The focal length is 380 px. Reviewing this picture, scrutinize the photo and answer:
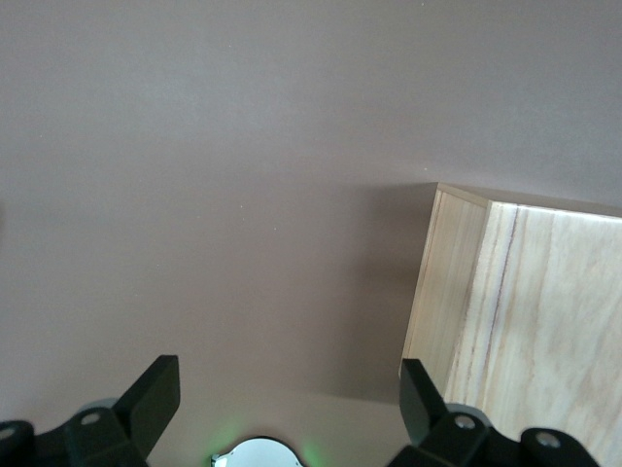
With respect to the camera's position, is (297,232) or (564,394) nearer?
(564,394)

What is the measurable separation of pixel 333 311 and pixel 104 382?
0.46m

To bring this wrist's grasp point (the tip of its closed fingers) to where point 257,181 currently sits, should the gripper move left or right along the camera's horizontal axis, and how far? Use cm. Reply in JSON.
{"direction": "left", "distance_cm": 8.2}

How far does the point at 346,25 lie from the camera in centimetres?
55.1

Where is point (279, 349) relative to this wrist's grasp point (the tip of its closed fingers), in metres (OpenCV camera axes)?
(-0.052, 0.139, 0.512)

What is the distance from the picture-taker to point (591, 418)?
446mm

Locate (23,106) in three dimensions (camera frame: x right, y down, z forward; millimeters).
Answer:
(-464, -210, 598)

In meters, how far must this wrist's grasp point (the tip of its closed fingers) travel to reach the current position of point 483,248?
0.31

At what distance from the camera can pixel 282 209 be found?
0.62m

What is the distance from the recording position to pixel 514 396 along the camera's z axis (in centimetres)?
44.3

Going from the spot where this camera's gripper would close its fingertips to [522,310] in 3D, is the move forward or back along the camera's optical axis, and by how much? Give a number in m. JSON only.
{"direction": "forward", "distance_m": 0.253}

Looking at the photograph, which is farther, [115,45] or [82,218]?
[82,218]

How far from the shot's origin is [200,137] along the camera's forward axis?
0.60 m

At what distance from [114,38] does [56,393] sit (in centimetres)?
65.0

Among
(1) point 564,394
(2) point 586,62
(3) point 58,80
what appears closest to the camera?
(1) point 564,394

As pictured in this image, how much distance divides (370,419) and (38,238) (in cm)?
67.8

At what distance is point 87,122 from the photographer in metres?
0.60

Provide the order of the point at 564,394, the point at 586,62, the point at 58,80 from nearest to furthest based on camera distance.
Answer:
the point at 564,394 → the point at 586,62 → the point at 58,80

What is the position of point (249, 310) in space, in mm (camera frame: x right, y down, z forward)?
(-114, 128, 662)

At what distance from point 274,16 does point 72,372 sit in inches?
28.38

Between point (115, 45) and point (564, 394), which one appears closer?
point (564, 394)

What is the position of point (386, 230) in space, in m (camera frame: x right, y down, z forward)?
(0.118, -0.013, 0.618)

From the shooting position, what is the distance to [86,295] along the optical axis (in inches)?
26.33

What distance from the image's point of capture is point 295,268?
640 mm

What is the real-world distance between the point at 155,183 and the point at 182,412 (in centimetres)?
43.3

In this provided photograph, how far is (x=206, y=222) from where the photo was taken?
2.062 ft

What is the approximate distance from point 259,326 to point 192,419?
0.791 ft
